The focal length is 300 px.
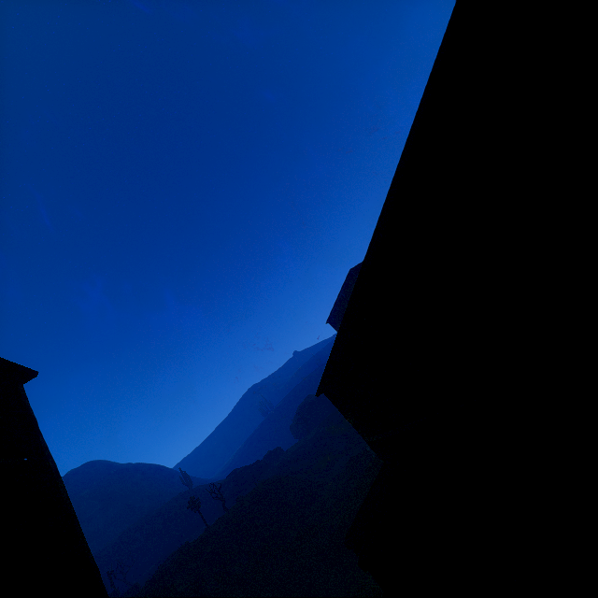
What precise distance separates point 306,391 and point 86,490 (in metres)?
51.1

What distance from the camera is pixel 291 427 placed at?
59125 mm

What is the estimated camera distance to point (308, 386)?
7906 cm

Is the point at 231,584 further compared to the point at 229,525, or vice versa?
the point at 229,525

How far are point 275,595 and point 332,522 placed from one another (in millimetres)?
5139

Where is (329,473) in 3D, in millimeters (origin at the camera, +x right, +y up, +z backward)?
(3688, -21163, -36312)

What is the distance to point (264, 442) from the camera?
7800cm

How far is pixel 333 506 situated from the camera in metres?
22.1

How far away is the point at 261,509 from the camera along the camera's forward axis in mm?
26484

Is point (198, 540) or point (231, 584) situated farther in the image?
point (198, 540)

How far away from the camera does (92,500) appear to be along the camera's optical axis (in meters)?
55.5

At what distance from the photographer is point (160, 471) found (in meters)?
70.4

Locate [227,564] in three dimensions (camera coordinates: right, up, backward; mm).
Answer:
(-4826, -17948, -20188)

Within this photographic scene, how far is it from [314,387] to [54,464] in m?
75.3

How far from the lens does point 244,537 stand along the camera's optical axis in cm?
2280

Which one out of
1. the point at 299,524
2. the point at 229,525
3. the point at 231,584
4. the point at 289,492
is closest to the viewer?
the point at 231,584

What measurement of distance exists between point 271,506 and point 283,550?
538cm

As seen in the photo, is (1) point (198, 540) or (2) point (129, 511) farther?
(2) point (129, 511)

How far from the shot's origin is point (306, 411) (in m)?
55.5

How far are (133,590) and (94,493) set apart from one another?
38.4 metres

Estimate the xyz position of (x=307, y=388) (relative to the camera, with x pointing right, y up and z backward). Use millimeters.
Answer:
(2336, -23483, -78688)

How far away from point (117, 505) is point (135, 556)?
16.8 m

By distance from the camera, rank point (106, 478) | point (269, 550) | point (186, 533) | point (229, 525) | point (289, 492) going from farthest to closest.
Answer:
1. point (106, 478)
2. point (186, 533)
3. point (289, 492)
4. point (229, 525)
5. point (269, 550)
